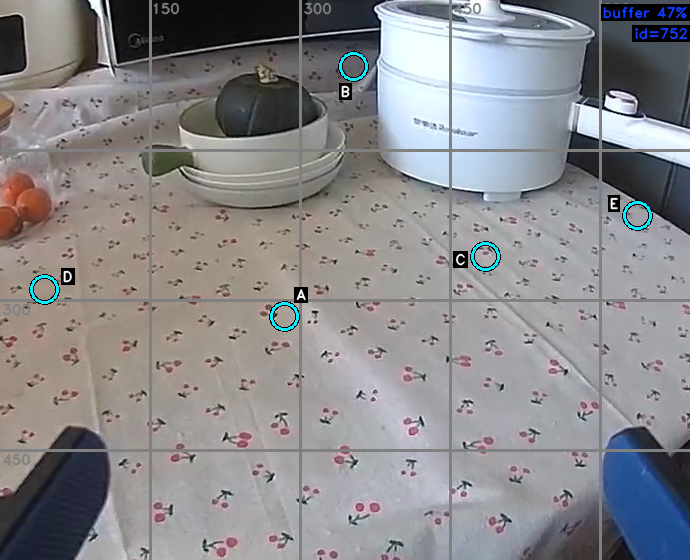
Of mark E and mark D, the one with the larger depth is mark E.
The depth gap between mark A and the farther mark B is 302mm.
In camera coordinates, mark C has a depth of 496mm.
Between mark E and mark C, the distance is 203mm.
